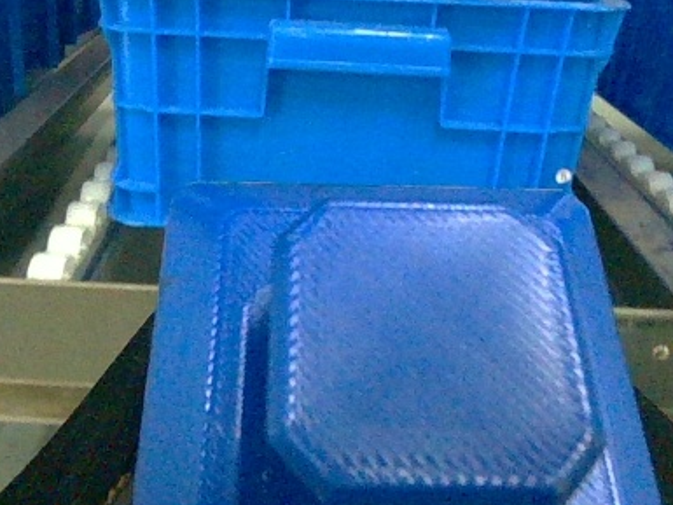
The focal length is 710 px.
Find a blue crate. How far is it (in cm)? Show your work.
Location: (292, 56)
Endpoints: (117, 80), (612, 42)
Size in the image = sqrt((612 - 117)**2 + (80 - 42)**2) = 496 px
Actual size ~ 29.3 cm
Depth = focal length * actual size / size in the image = 710 * 29.3 / 496 = 41.9 cm
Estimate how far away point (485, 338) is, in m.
0.063
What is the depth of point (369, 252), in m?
0.064
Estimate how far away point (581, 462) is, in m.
0.057
